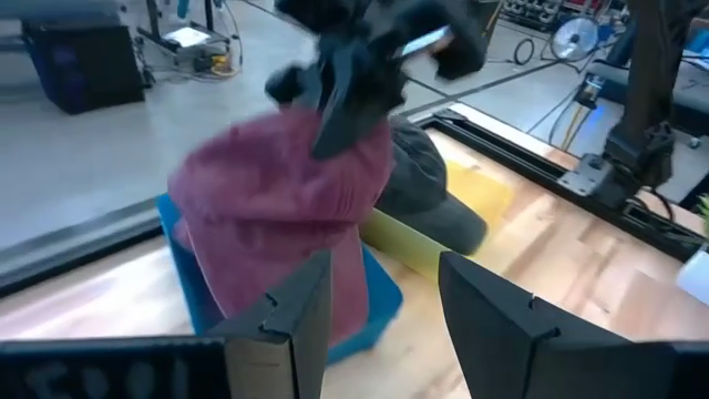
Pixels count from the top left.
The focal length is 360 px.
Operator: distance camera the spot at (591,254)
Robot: Depth: 56 centimeters.
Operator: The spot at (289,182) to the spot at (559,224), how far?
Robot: About 53 centimeters.
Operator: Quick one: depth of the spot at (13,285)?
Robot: 37 centimeters or so.
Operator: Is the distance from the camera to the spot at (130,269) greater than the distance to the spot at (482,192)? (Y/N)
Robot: N
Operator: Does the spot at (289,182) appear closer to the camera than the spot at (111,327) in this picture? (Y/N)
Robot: Y
